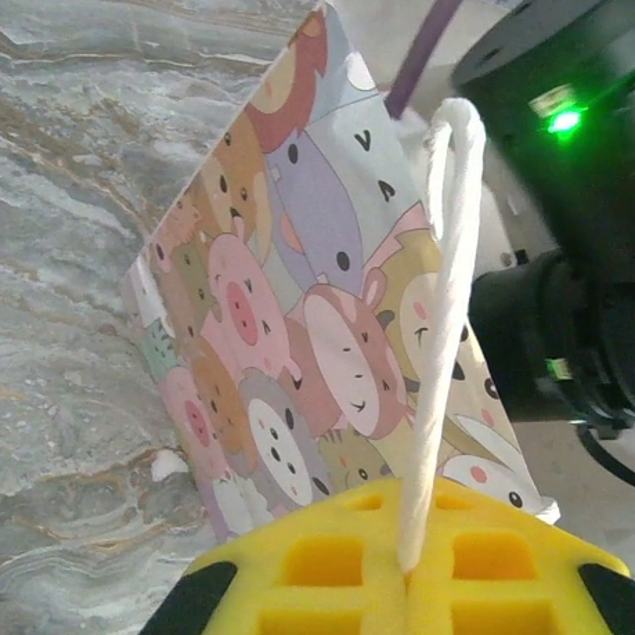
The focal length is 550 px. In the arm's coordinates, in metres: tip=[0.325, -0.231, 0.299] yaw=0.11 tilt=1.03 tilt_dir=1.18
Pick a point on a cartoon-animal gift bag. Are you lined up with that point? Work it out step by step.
Cartoon-animal gift bag: at (278, 288)
Going straight down, the gripper lands at: (88, 525)
Offset right in the picture ≈ 0.007 m
Offset up in the picture ≈ 0.071 m
Picture right, in the arm's axes = (cos(yaw), sin(yaw)) = (cos(0.11), sin(0.11)) = (0.994, 0.110)
Picture up, in the arm's axes = (-sin(yaw), cos(yaw)) = (-0.110, 0.994)
Move = offset right · picture right + offset up · picture up = 0.007 · (0.994, 0.110) + 0.071 · (-0.110, 0.994) = (-0.001, 0.071) m
Goal = tip + move = (0.325, -0.231) + (-0.001, 0.071) = (0.324, -0.160) m
Distance to move = √((-0.001)² + 0.071²) = 0.071 m
Lined up (within 0.02 m)? 0.071 ≥ 0.02, so no
